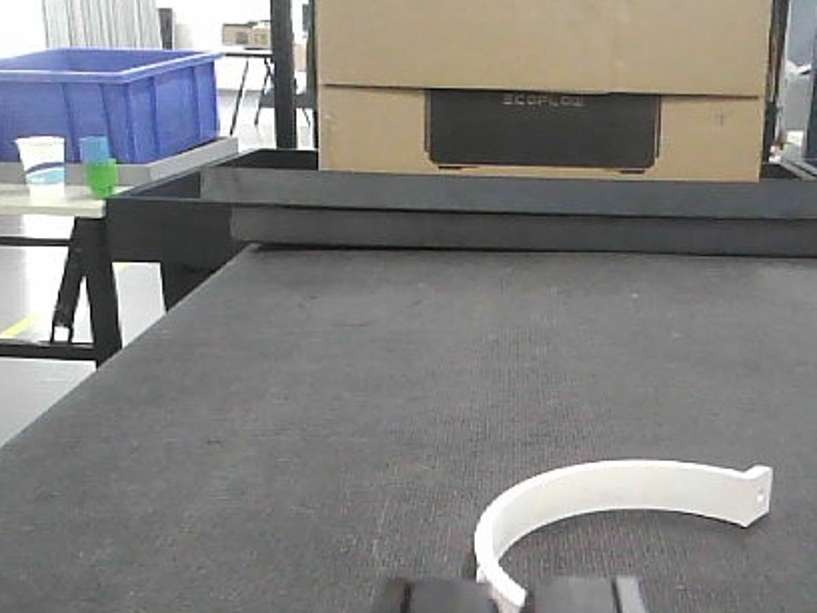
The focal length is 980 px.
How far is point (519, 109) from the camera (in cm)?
102.4
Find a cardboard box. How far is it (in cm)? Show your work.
Position in the image: (511, 67)
Edges: (319, 62), (765, 72)
Size in pixels = sqrt((765 - 319)^2 + (72 - 62)^2) = 446 px
Actual size ≈ 45.8 cm
Depth = focal length * actual size / size in pixels = 980 * 45.8 / 446 = 100.6 cm
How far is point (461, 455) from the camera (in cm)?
56.6
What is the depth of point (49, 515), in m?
0.495
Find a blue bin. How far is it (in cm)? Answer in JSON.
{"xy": [139, 97], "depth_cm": 162.5}
